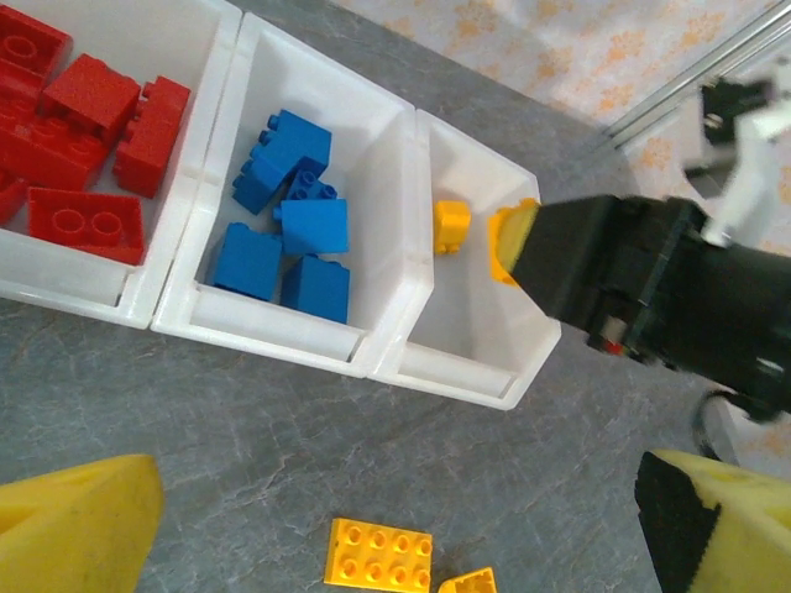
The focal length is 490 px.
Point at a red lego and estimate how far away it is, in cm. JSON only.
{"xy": [94, 222], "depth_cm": 23.7}
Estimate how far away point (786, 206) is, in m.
0.592
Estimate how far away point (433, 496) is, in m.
0.314
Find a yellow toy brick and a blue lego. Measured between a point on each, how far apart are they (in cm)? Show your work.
Yellow toy brick: at (372, 556), depth ≈ 26.5 cm
Blue lego: at (245, 266), depth ≈ 26.3 cm
Gap in the image plane ≈ 17.3 cm
Depth gap = 26.5 − 26.3 = 0.2 cm
Straight-line distance = √(gap in the image plane² + depth gap²) = √(17.3² + 0.2²) = 17.3 cm
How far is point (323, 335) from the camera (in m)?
0.265
